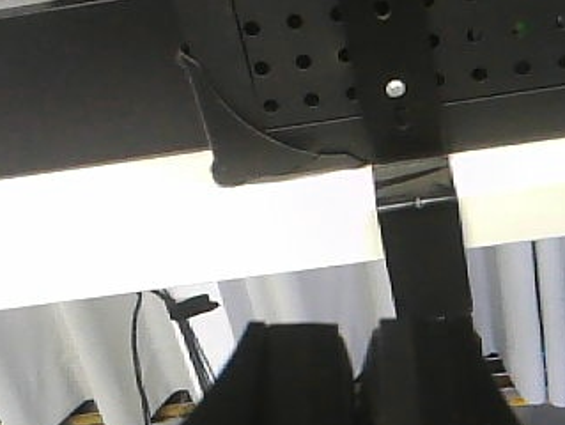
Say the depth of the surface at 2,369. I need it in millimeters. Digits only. 1398
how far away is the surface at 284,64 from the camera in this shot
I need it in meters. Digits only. 0.325
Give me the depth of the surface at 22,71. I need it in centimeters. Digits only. 37.1
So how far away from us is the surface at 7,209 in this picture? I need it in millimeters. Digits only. 382
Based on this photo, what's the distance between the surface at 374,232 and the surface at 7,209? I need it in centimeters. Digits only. 15.9
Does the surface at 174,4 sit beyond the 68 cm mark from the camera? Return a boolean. false
